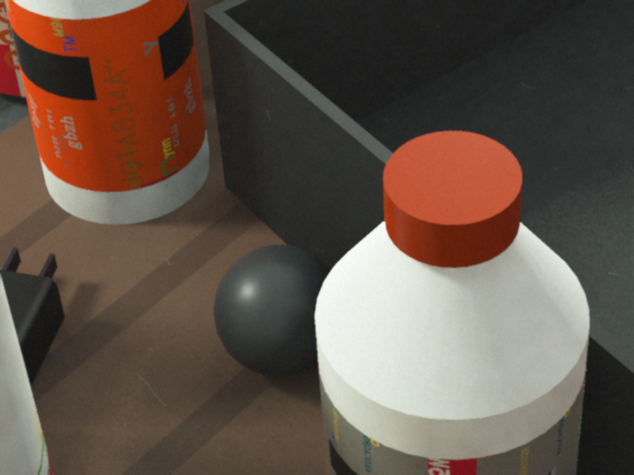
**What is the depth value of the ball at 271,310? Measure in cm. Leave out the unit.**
48.4

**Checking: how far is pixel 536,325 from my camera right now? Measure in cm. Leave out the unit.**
37.2

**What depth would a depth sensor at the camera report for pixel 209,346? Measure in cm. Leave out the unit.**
52.2

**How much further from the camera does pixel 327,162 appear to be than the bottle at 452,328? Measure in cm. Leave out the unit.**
13.2

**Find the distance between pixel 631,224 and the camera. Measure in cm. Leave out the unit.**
54.7

